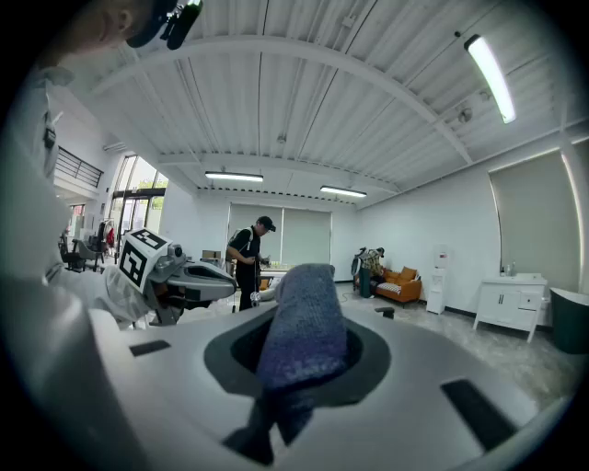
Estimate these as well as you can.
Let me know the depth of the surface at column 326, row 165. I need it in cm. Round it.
250 centimetres

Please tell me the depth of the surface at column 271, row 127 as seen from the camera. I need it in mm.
1616 millimetres

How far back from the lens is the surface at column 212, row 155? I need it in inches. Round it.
81 inches

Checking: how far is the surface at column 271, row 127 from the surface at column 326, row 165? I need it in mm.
1268 millimetres

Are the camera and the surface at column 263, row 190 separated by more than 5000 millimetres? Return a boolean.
false

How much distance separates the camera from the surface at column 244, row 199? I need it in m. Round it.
4.15 metres

